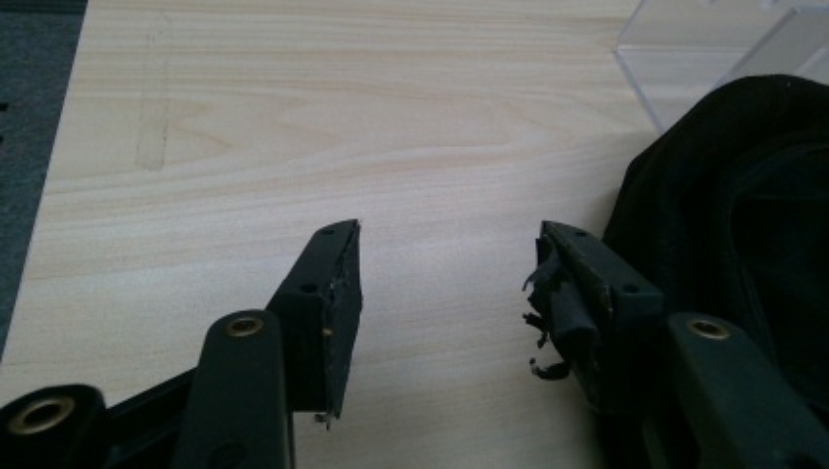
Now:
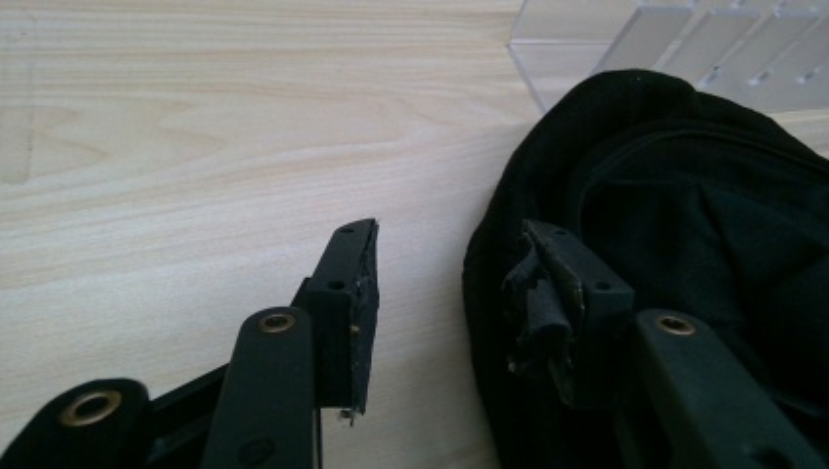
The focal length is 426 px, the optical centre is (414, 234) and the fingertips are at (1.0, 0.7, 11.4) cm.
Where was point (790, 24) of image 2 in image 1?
out of view
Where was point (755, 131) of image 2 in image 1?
out of view
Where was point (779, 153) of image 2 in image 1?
out of view
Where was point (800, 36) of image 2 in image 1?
out of view
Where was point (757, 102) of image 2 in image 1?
out of view
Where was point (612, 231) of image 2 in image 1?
[764, 249]
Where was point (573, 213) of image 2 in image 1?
[722, 226]
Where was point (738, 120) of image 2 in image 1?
out of view
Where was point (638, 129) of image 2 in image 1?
[779, 141]
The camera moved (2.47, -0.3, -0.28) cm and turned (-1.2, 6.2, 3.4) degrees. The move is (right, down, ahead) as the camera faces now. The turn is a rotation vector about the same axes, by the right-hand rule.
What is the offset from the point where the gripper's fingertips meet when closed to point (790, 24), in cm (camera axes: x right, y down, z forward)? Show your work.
In image 1: out of view, so can't triangulate
Depth: about 19.2 cm
Right of the camera: about 17.1 cm
Down from the camera: about -9.6 cm
From the fingertips = (right, down, depth) - fingertips = (17.1, -9.6, 19.2) - (1.0, 0.7, 11.4) = (16.1, -10.3, 7.8) cm
Is that point where the fingertips would close? no
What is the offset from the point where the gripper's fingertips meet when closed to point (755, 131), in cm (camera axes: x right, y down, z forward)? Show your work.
In image 1: out of view, so can't triangulate
Depth: about 18.5 cm
Right of the camera: about 15.0 cm
Down from the camera: about -4.5 cm
From the fingertips = (right, down, depth) - fingertips = (15.0, -4.5, 18.5) - (1.0, 0.7, 11.4) = (14.0, -5.2, 7.1) cm
Is that point where the fingertips would close? no
